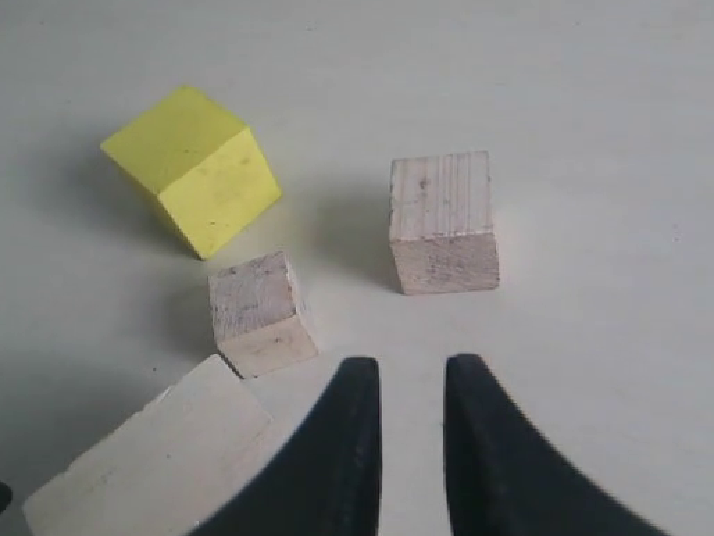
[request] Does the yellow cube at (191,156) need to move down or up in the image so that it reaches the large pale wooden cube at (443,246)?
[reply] Down.
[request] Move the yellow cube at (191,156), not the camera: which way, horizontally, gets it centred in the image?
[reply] Right.
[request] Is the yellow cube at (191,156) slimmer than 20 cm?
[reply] Yep.
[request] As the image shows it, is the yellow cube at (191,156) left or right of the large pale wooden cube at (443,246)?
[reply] Left.
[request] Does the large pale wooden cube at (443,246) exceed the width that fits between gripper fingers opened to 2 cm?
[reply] Yep.
